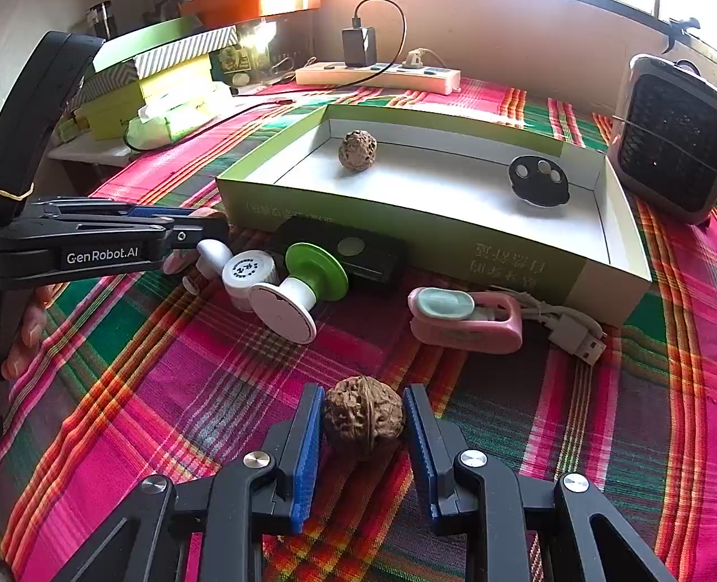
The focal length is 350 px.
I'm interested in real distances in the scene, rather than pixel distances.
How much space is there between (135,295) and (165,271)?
27 mm

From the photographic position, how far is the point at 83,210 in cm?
14.9

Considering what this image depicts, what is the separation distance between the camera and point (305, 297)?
0.140 meters

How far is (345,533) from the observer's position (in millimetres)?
95

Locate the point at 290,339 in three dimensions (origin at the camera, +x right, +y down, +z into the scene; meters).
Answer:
(-0.030, 0.022, 0.150)

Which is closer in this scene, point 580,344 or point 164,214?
point 580,344

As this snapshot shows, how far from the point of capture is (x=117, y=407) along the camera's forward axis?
0.426ft

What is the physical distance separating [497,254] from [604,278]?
0.174ft

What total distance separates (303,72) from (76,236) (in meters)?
0.507

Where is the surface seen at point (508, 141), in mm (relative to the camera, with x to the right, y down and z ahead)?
(116, -118, 233)

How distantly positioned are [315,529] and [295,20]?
2.497 feet

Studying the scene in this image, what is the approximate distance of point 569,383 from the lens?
12.5 cm

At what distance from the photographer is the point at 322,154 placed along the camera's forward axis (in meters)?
0.274

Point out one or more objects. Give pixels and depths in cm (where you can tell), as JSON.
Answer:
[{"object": "plaid cloth", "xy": [669, 435]}, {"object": "small fan", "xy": [675, 139]}, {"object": "tabletop", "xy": [698, 408]}, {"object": "green box", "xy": [418, 245], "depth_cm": 16.2}, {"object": "walnut", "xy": [362, 416], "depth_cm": 10.2}]

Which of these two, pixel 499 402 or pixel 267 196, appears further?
pixel 267 196

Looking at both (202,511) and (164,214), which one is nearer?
(202,511)

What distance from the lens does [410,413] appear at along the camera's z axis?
102 millimetres

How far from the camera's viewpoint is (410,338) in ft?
0.486
